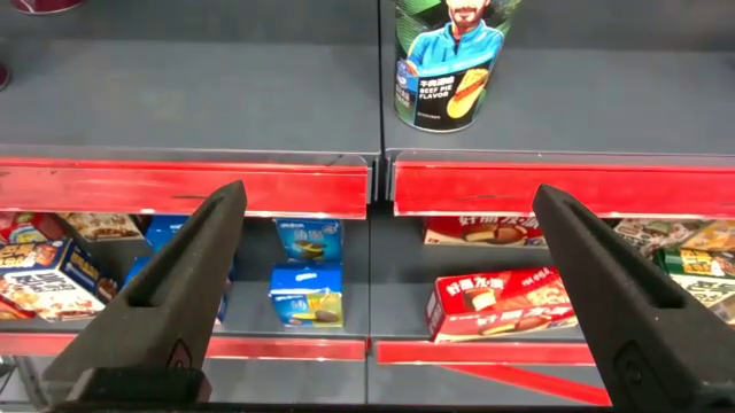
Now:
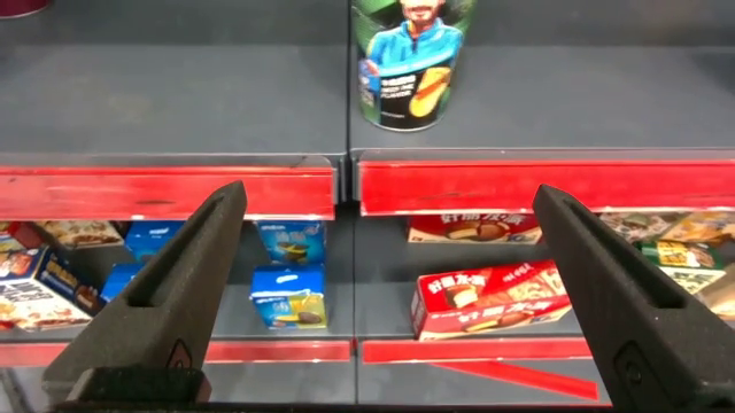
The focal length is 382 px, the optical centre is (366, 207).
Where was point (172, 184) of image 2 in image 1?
[208, 179]
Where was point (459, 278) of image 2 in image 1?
[478, 280]
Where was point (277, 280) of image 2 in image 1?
[296, 278]
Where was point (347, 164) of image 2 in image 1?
[381, 164]
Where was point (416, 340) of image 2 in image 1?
[431, 341]
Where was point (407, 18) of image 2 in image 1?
[451, 20]
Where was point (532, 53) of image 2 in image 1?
[564, 56]
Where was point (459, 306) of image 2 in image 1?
[478, 309]
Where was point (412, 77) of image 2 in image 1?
[451, 78]
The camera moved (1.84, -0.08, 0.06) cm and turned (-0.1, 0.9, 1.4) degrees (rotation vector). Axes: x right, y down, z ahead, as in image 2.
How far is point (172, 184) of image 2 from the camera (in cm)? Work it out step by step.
Same point in image 1: (208, 179)
Lens distortion: small
Corrected for the turn = (208, 179) rotated by (0.1, -0.9, -1.4) degrees = (200, 182)
Disparity in x = 200 - 172 = 28 px
Pixels from centre = 200 - 366 = -166 px
Depth = (focal length * move right - pixels from centre * move ahead) / disparity = (382 * 1.84 - (-166) * 0.06) / 28 = (702.88 - (-9.96)) / 28 = 712.84 / 28 = 25.5 cm
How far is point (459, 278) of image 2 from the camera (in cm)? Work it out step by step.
Same point in image 1: (478, 280)
Lens distortion: small
Corrected for the turn = (478, 280) rotated by (0.1, -0.9, -1.4) degrees = (473, 276)
Disparity in x = 473 - 459 = 14 px
Pixels from centre = 473 - 366 = 107 px
Depth = (focal length * move right - pixels from centre * move ahead) / disparity = (382 * 1.84 - 107 * 0.06) / 14 = (702.88 - 6.42) / 14 = 696.46 / 14 = 49.7 cm
